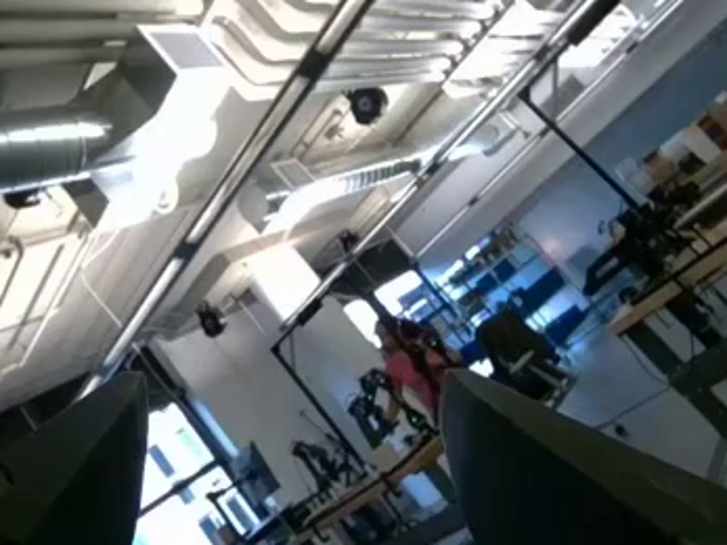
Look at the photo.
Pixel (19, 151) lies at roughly 1.9 m from the camera.
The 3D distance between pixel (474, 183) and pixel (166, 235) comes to 2.0 m.
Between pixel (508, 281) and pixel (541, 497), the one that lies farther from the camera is pixel (508, 281).
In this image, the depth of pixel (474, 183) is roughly 4.5 m.
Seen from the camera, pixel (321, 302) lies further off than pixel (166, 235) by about 1.0 m.
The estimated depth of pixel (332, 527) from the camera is 3.7 m.
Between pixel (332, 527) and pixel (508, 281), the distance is 1.9 m.
